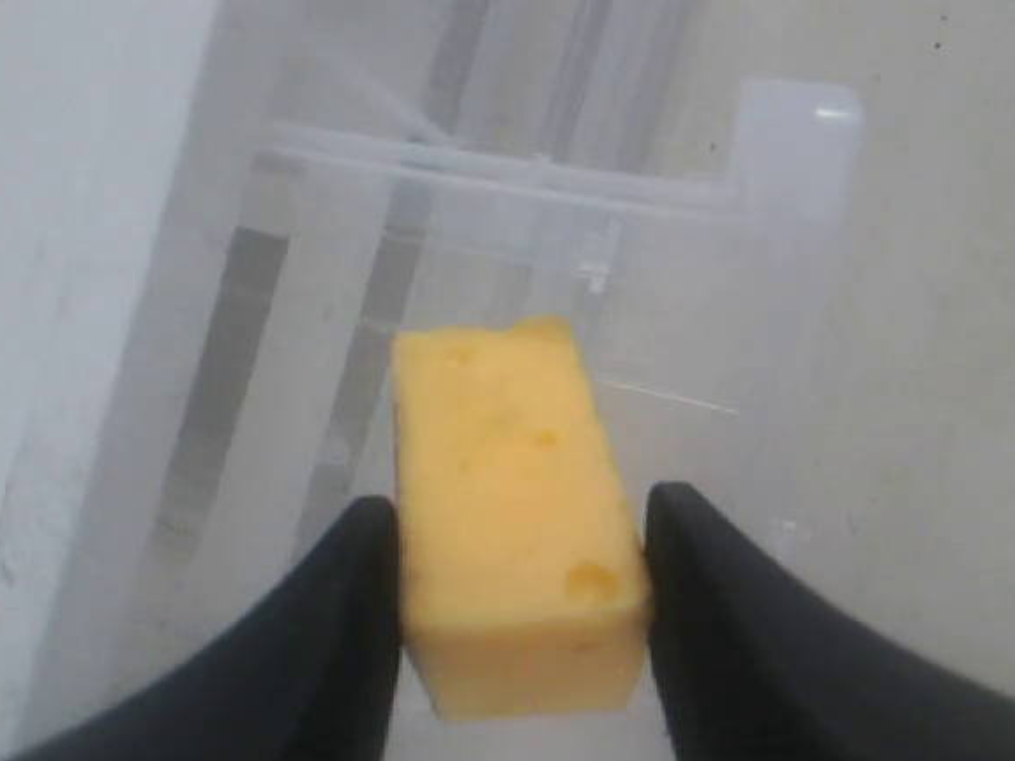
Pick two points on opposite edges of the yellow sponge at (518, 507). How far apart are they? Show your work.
True size ≈ 6.6 cm
Edges: (505, 329), (533, 713)
Apparent size = sqrt((533 - 505)^2 + (713 - 329)^2) = 385 px
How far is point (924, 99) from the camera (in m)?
0.335
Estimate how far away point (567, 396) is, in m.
0.144
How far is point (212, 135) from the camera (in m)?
0.163
